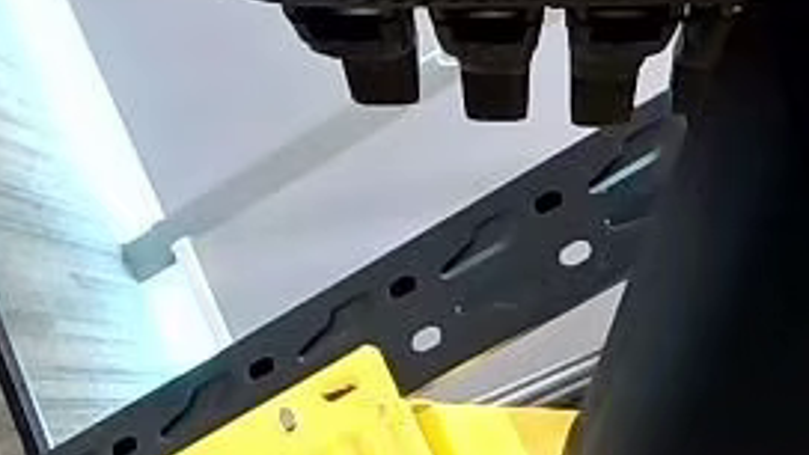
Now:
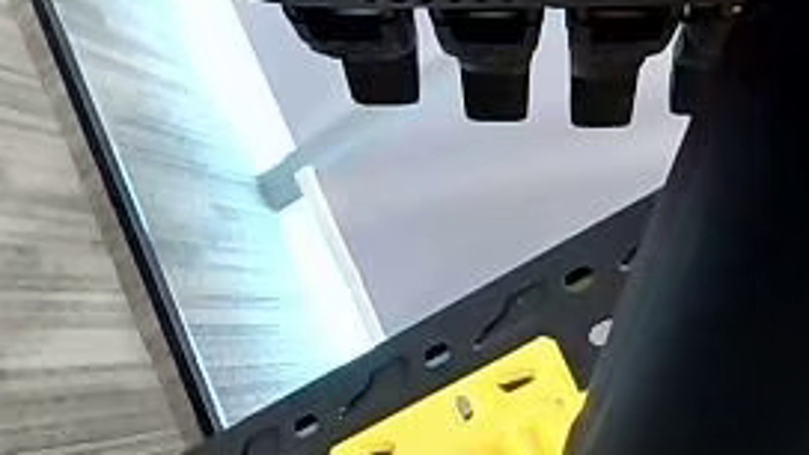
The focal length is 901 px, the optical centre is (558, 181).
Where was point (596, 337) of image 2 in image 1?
[419, 343]
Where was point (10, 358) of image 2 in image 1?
out of view
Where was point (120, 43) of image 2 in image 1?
out of view
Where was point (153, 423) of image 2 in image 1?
out of view
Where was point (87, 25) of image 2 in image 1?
out of view
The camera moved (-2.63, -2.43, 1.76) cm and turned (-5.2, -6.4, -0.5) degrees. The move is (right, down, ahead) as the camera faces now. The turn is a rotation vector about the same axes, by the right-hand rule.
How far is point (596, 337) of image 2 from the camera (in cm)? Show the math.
In image 1: (419, 343)
Lens distortion: small
With the camera's turn undone = (419, 343) rotated by (5.2, 6.4, 0.5) degrees = (521, 258)
Disparity in y = 258 - 337 = -79 px
Pixels from centre = 258 - 181 = 77 px
Depth = (focal length * move down - pixels from centre * move ahead) / disparity = (901 * (-2.43) - 77 * 1.76) / (-79) = (-2189.43 - 135.52) / (-79) = -2324.95 / (-79) = 29.4 cm
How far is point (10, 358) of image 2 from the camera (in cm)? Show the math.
In image 1: out of view, so can't triangulate
Estimated depth ≈ 81.1 cm
